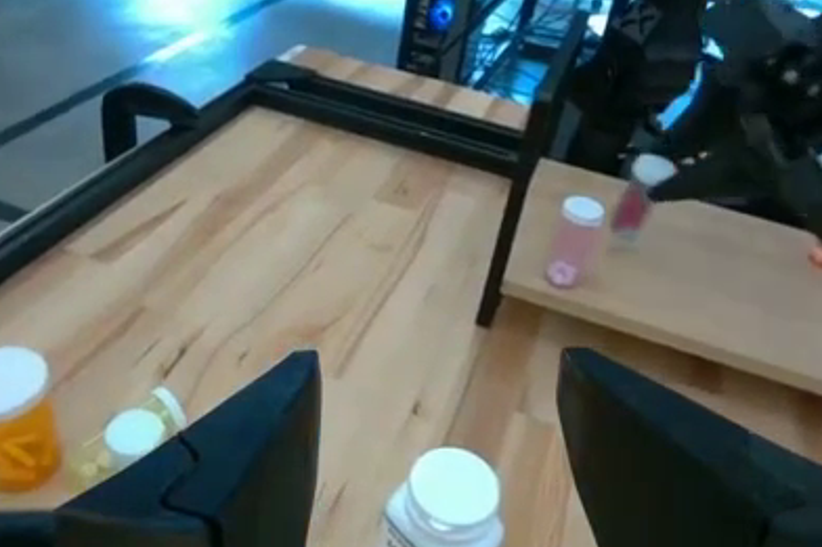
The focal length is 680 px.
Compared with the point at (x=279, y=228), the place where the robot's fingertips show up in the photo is lower.
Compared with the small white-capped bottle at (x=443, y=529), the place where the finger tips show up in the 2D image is higher.
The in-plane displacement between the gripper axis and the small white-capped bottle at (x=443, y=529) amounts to 1.6 centimeters right and 14.3 centimeters down.
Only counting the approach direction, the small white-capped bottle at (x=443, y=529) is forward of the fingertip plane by 12.8 centimeters.
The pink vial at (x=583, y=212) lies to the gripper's right.
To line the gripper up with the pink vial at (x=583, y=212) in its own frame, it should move 12.1 centimeters right and 6.4 centimeters down.
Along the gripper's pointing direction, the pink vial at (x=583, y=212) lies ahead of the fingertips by 32.8 centimeters.
